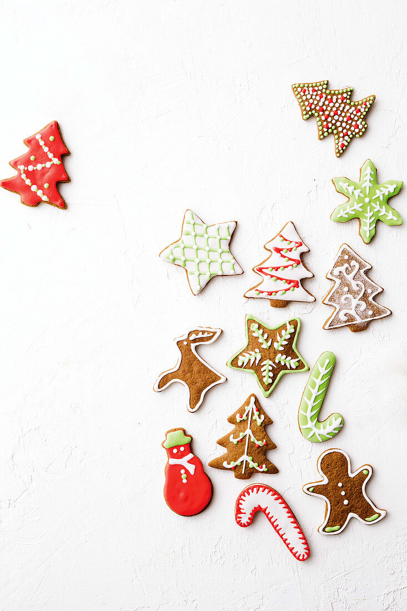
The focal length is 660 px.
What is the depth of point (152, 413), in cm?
62.3
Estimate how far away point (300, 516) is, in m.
0.619
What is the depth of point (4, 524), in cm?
62.8
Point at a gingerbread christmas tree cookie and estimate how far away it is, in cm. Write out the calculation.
Pixel: (352, 293)
Edges: (345, 244), (357, 330)
Size in pixels = sqrt((357 - 345)**2 + (330 - 244)**2) = 87 px
True size ~ 8.1 cm
Depth = focal length * true size / size in pixels = 660 * 8.1 / 87 = 61.4 cm
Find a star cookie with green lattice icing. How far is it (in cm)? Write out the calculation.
Pixel: (202, 251)
Edges: (186, 211), (213, 275)
Size in pixels = sqrt((213 - 186)**2 + (275 - 211)**2) = 69 px
True size ~ 6.5 cm
Depth = focal length * true size / size in pixels = 660 * 6.5 / 69 = 62.2 cm
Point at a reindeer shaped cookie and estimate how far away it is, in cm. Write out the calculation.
Pixel: (192, 367)
Edges: (188, 410), (201, 327)
Size in pixels = sqrt((201 - 188)**2 + (410 - 327)**2) = 84 px
True size ~ 7.9 cm
Depth = focal length * true size / size in pixels = 660 * 7.9 / 84 = 62.1 cm
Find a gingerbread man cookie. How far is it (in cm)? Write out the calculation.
Pixel: (342, 492)
Edges: (327, 450), (363, 524)
Size in pixels = sqrt((363 - 327)**2 + (524 - 450)**2) = 82 px
True size ~ 7.6 cm
Depth = focal length * true size / size in pixels = 660 * 7.6 / 82 = 61.2 cm
